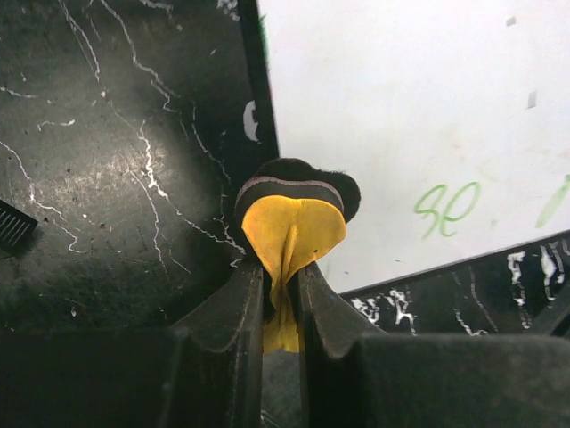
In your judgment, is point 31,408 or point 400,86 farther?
point 400,86

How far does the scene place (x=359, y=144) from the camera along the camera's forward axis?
0.471 feet

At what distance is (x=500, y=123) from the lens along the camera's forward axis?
15.4 cm

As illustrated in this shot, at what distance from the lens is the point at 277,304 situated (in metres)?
0.126

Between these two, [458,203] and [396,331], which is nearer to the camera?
[458,203]

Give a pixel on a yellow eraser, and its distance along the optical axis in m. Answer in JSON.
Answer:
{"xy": [294, 219], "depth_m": 0.117}

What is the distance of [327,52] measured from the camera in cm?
12.3

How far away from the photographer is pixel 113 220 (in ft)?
0.511

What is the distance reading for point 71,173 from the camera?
15.0cm

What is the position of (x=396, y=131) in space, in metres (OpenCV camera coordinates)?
(0.042, -0.031, 0.144)

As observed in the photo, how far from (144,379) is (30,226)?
0.121m

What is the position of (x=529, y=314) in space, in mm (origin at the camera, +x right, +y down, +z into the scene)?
(180, 74, 279)

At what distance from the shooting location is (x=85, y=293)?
5.85 inches

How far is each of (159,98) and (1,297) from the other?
0.323 ft

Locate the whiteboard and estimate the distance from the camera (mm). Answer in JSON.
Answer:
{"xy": [467, 115], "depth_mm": 148}

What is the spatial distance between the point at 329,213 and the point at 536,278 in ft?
0.819

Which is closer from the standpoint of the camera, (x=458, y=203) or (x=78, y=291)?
(x=78, y=291)

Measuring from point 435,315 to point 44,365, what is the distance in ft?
0.781

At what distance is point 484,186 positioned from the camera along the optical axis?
16.9 cm
